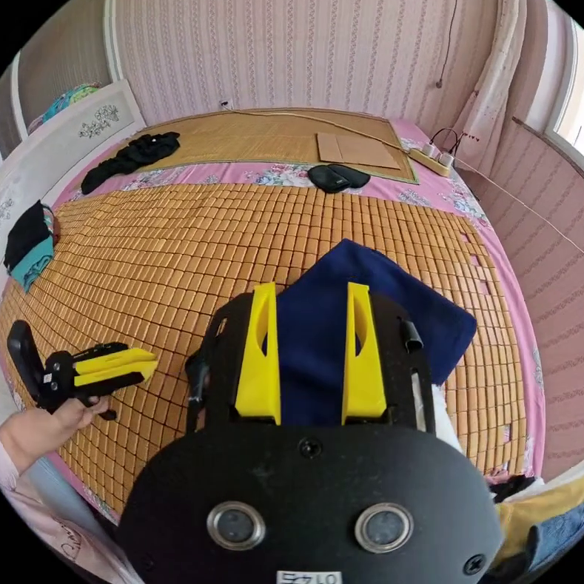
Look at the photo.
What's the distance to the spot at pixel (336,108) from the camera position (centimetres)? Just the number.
104.7
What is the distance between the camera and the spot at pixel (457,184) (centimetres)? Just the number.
57.2
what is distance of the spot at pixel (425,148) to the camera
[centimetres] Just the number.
60.9
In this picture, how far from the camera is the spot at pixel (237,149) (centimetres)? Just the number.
70.8
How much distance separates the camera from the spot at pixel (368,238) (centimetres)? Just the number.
42.7
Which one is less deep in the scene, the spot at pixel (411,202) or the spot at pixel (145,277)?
spot at pixel (145,277)
